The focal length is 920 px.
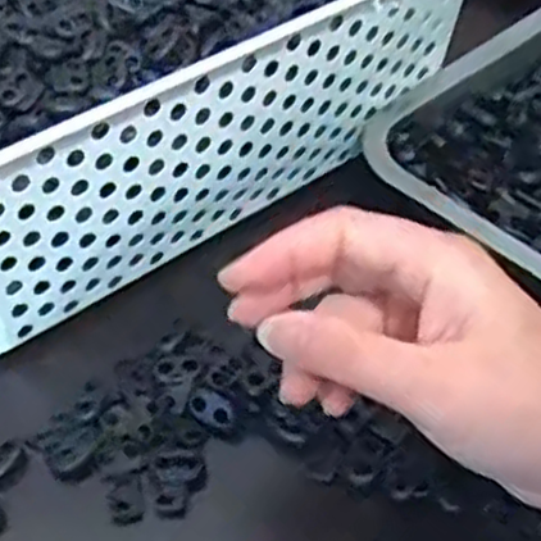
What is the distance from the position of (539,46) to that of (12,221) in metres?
0.315

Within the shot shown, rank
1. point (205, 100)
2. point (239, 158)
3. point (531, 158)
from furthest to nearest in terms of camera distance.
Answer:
point (531, 158)
point (239, 158)
point (205, 100)

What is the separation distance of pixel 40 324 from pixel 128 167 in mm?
82

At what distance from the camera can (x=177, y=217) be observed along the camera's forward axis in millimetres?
400

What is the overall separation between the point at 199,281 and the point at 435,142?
133 millimetres

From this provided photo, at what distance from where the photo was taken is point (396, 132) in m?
0.444

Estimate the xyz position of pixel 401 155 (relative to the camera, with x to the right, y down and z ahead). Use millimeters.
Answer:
(61, -54, 436)

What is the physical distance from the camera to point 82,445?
1.162 ft

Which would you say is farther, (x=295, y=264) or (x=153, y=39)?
(x=153, y=39)

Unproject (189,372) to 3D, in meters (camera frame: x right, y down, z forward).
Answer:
(-0.034, 0.042, 0.381)

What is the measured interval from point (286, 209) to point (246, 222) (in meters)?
0.023

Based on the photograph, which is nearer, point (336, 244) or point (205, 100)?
point (336, 244)

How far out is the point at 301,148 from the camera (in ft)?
1.410

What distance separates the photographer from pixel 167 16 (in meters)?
0.475

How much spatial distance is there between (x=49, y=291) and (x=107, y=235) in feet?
0.112

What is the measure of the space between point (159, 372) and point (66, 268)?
0.191 feet

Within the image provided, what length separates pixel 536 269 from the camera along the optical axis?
1.244 ft

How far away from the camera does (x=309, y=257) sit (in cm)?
30.2

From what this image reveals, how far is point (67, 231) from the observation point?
0.358 metres

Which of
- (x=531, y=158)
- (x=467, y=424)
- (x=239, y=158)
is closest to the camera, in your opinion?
(x=467, y=424)

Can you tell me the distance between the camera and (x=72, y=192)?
1.137 ft

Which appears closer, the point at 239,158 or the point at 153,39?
the point at 239,158

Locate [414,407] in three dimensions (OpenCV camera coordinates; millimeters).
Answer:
(43, 41, 280)
